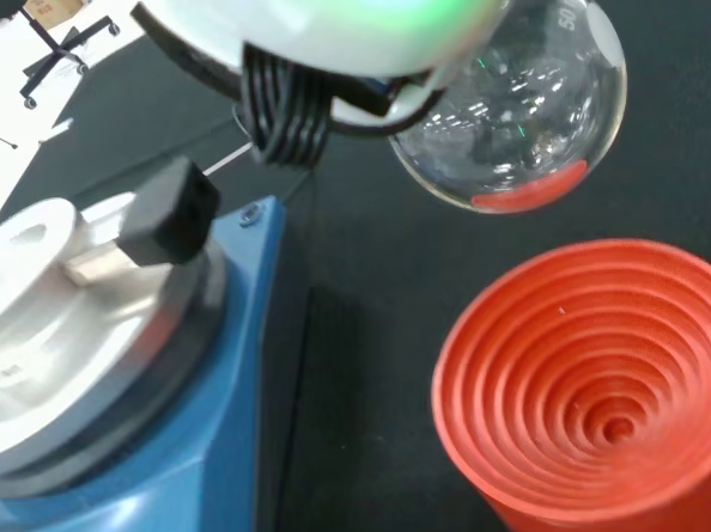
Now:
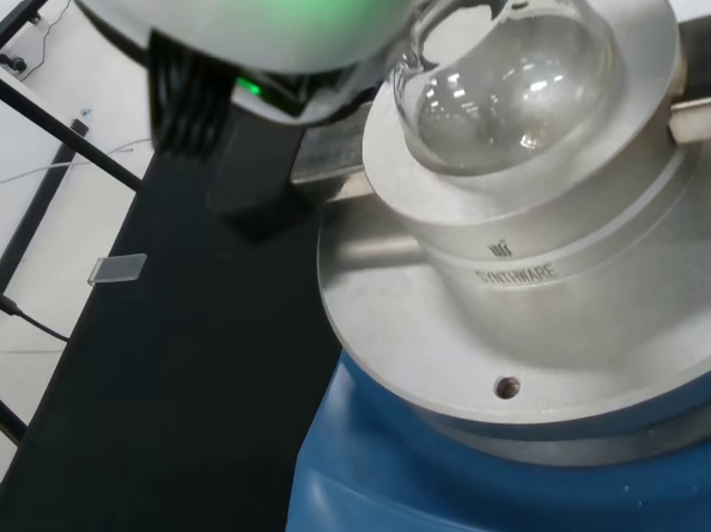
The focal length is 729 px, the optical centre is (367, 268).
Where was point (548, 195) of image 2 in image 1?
out of view
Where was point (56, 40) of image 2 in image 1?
out of view
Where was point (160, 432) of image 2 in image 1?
out of view
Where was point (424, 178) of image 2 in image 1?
out of view
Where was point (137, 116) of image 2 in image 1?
out of view
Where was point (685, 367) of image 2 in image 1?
[67, 402]
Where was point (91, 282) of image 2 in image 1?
out of view
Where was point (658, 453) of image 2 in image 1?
[87, 467]
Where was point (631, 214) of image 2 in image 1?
[56, 326]
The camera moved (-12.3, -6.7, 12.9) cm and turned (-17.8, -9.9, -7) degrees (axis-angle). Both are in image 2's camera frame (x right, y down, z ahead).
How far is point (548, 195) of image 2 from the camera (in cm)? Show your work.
Match in image 1: out of view, so can't triangulate
Depth: about 15.2 cm
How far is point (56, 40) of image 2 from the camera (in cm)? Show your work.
Match in image 1: out of view, so can't triangulate
Depth: about 274.9 cm
